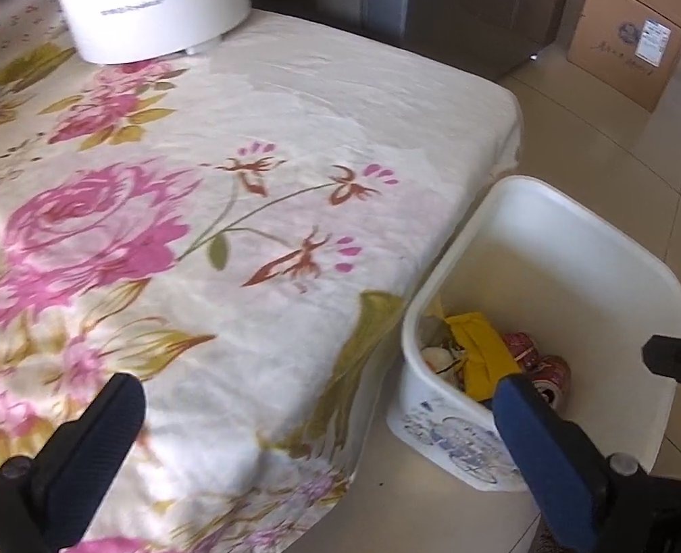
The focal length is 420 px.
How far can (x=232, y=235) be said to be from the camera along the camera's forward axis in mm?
236

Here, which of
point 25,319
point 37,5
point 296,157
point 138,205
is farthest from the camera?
point 37,5

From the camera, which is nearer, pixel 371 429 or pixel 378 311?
pixel 378 311

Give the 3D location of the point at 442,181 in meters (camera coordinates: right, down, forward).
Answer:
(0.068, -0.063, 0.265)

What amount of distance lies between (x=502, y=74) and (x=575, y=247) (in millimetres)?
663

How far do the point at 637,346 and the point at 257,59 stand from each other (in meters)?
0.469

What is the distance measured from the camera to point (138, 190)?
0.839 feet

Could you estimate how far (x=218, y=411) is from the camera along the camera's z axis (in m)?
0.179

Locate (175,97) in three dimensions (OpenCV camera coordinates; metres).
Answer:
(-0.144, -0.157, 0.320)

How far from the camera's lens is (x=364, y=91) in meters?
0.323

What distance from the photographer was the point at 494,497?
43.2cm

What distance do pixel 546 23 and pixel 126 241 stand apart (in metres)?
1.124

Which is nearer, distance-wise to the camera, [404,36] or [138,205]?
[138,205]

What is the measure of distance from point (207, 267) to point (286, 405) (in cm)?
9.1

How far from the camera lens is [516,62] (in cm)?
84.5

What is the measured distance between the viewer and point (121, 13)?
0.289 metres

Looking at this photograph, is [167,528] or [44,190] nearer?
[167,528]

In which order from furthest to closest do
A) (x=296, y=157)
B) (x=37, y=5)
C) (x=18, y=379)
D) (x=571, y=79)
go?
(x=571, y=79) > (x=37, y=5) > (x=296, y=157) > (x=18, y=379)

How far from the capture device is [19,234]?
23.3 cm

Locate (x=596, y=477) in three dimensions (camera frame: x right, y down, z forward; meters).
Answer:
(0.052, 0.040, 0.065)

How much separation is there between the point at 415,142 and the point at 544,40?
3.217 feet

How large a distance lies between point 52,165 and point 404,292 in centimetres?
29.2

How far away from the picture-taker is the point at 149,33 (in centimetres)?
31.7
